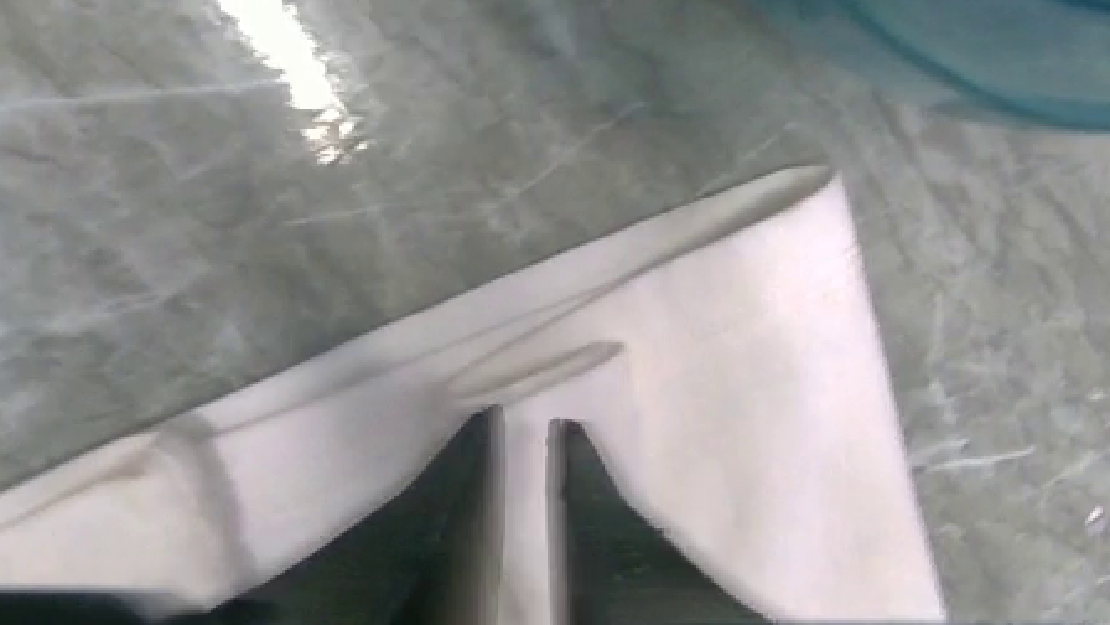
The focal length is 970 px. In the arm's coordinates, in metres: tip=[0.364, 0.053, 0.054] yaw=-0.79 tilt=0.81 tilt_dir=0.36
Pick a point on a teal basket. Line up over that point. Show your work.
Teal basket: at (1071, 18)
Spot straight below the gripper: (453, 385)
Offset right in the picture ≈ 0.053 m
Offset up in the picture ≈ 0.060 m
Picture right, in the arm's axes = (cos(yaw), sin(yaw)) = (cos(-0.79), sin(-0.79)) = (0.704, -0.710)
Picture up, in the arm's axes = (-sin(yaw), cos(yaw)) = (0.710, 0.704)
Move = offset right · picture right + offset up · picture up = 0.053 · (0.704, -0.710) + 0.060 · (0.710, 0.704) = (0.080, 0.005) m
Goal = tip + move = (0.364, 0.053) + (0.080, 0.005) = (0.444, 0.058) m
Length of the move = √(0.080² + 0.005²) = 0.080 m
Lined up already (within 0.02 m)? 0.080 ≥ 0.02, so no
